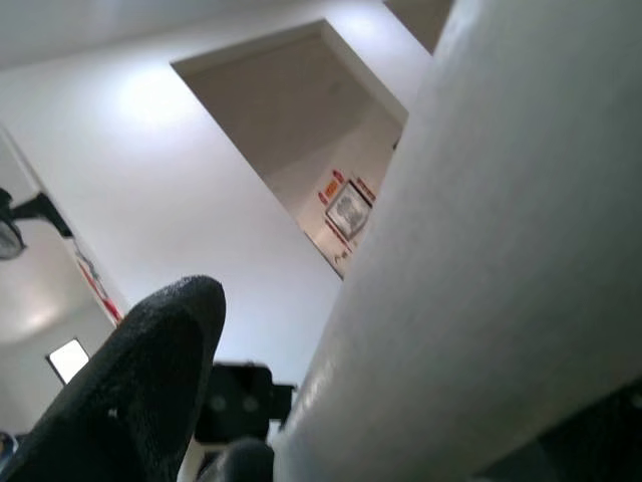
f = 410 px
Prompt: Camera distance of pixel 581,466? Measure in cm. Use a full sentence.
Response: Pixel 581,466 is at a depth of 6.1 centimeters.

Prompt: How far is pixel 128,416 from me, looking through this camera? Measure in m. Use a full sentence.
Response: Measured from the camera, pixel 128,416 is 0.060 meters away.

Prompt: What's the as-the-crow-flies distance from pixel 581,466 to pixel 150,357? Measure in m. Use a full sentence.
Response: A string stretched from pixel 581,466 to pixel 150,357 would measure 0.069 meters.

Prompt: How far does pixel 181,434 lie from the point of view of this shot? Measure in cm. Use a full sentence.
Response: From the lens, pixel 181,434 is about 7.6 centimeters away.

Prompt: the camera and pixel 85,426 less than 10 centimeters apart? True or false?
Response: true

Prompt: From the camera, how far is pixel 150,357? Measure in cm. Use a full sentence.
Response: From the lens, pixel 150,357 is about 6.6 centimeters away.

